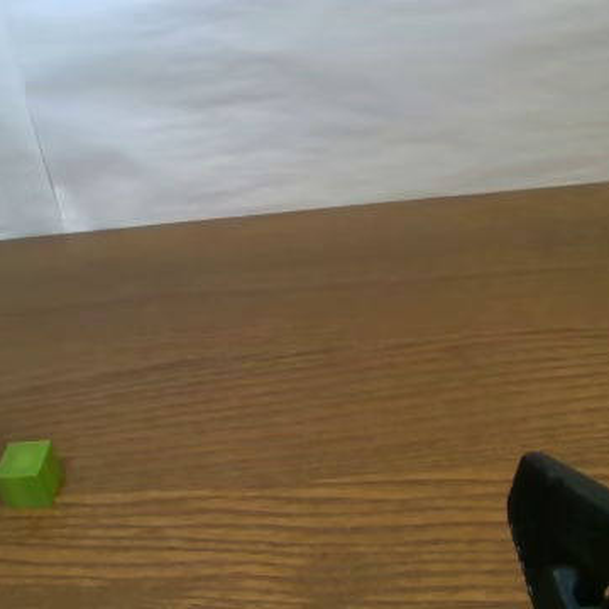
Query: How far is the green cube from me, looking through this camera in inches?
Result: 12 in
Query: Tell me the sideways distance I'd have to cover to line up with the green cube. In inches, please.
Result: left 5 in
